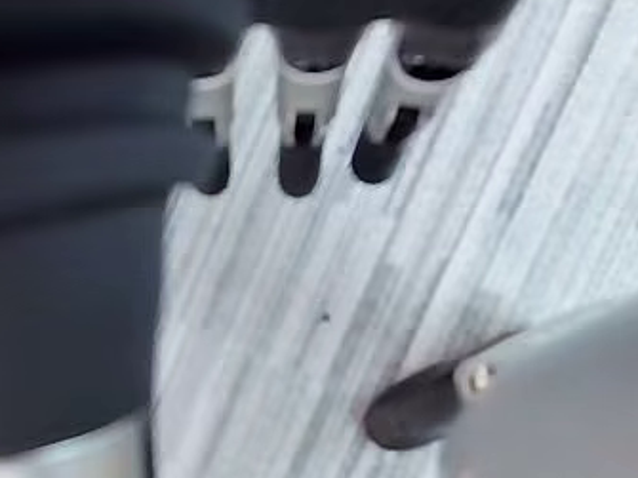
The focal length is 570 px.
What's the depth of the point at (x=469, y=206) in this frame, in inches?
23.1
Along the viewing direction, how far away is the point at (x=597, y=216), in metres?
0.566
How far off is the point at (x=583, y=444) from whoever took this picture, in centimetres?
14.9
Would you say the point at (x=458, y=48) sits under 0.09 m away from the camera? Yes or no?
No
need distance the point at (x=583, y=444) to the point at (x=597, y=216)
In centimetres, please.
45.6
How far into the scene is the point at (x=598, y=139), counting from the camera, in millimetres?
586
